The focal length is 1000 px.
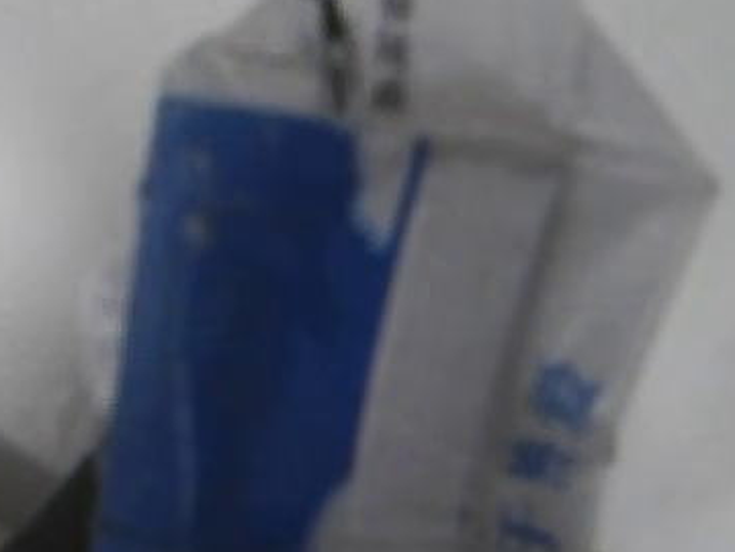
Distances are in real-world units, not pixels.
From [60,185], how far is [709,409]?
0.469 feet

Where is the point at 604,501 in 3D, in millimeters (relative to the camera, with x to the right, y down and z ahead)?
(48, 46, 216)

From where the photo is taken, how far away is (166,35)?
172 mm

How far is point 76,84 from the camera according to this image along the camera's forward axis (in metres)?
0.17

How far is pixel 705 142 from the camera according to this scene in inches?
8.47

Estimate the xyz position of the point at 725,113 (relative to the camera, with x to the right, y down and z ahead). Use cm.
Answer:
(7.4, -3.4, 21.6)

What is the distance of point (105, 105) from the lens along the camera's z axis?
0.17 m

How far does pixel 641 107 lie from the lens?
0.21 meters

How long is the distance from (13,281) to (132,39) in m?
0.05

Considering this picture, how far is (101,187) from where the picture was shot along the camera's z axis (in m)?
0.17

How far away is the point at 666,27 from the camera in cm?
20.9

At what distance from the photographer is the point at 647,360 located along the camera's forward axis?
0.22m

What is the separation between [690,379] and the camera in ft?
0.72

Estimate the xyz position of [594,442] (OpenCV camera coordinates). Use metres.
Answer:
(0.045, 0.033, 0.210)
